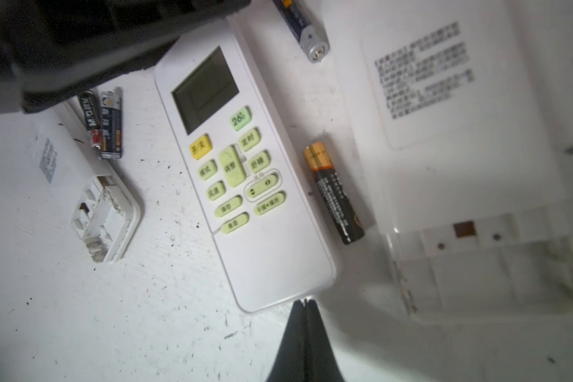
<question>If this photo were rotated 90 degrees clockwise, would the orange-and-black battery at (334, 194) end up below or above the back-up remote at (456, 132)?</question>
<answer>above</answer>
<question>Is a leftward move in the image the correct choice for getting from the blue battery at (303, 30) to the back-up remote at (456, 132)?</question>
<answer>no</answer>
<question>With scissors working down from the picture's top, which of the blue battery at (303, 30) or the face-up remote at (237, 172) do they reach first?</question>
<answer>the blue battery</answer>
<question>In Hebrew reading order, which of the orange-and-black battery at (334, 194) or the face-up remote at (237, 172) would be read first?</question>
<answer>the orange-and-black battery</answer>
